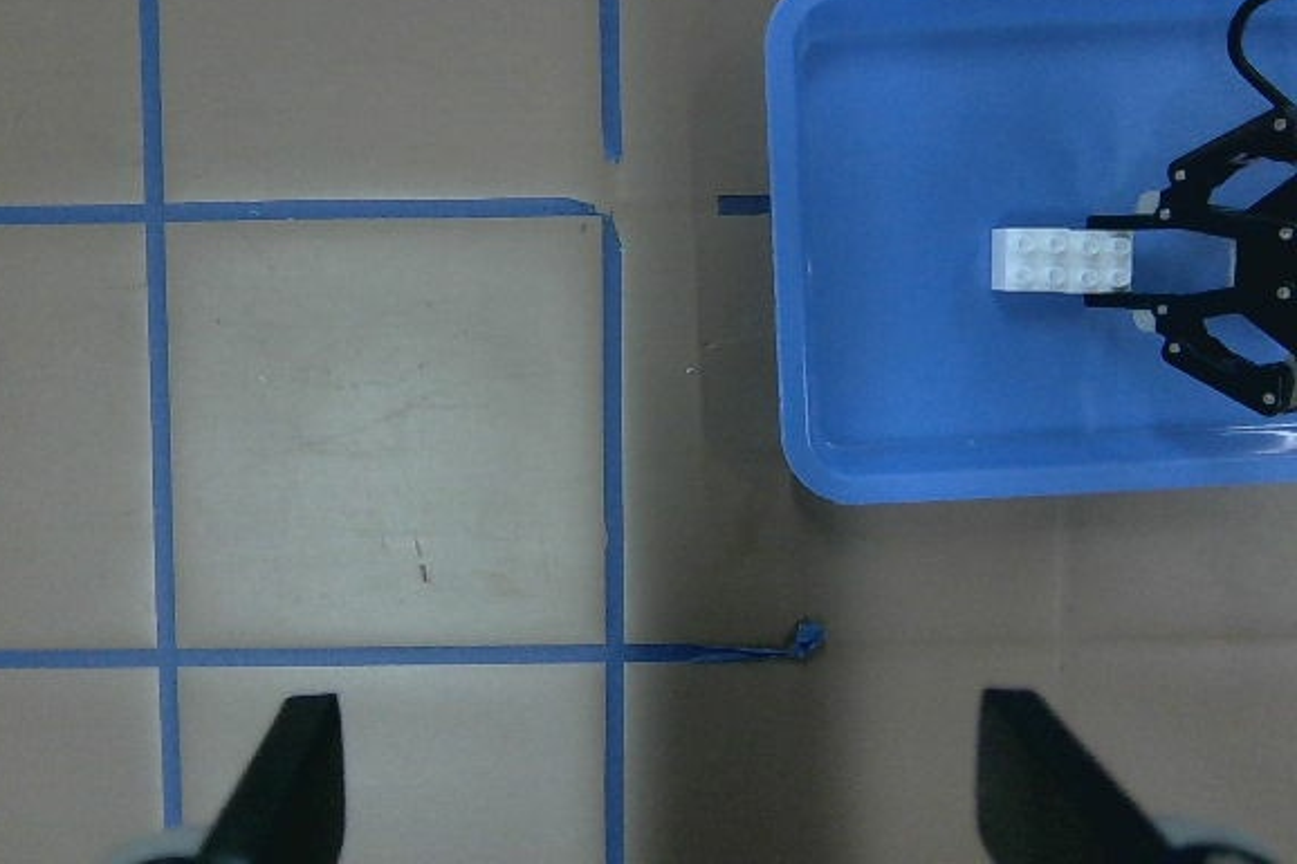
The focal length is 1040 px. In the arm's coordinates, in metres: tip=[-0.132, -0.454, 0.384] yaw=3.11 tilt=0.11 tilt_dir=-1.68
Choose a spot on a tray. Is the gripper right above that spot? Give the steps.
Tray: pixel (793, 236)
Where the gripper would land: (609, 431)
Offset right in the picture ≈ 0.093 m
Offset up in the picture ≈ 0.099 m
Picture right, in the arm's axes = (cos(yaw), sin(yaw)) = (cos(3.11), sin(3.11)) = (-1.000, 0.032)
Picture up, in the arm's axes = (-sin(yaw), cos(yaw)) = (-0.032, -1.000)
Move = offset right · picture right + offset up · picture up = 0.093 · (-1.000, 0.032) + 0.099 · (-0.032, -1.000) = (-0.096, -0.096) m
New position = tip + move = (-0.132, -0.454) + (-0.096, -0.096) = (-0.228, -0.550) m
Length of the move = √((-0.096)² + (-0.096)²) = 0.136 m
Lined up (within 0.02 m)? 0.136 ≥ 0.02, so no
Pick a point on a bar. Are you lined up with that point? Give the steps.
Bar: pixel (1062, 259)
Where the gripper would land: (609, 431)
Offset right in the picture ≈ 0.230 m
Offset up in the picture ≈ 0.086 m
Picture right, in the arm's axes = (cos(yaw), sin(yaw)) = (cos(3.11), sin(3.11)) = (-1.000, 0.032)
Picture up, in the arm's axes = (-sin(yaw), cos(yaw)) = (-0.032, -1.000)
Move = offset right · picture right + offset up · picture up = 0.230 · (-1.000, 0.032) + 0.086 · (-0.032, -1.000) = (-0.233, -0.079) m
New position = tip + move = (-0.132, -0.454) + (-0.233, -0.079) = (-0.365, -0.533) m
Length of the move = √((-0.233)² + (-0.079)²) = 0.246 m
Lined up (within 0.02 m)? 0.246 ≥ 0.02, so no
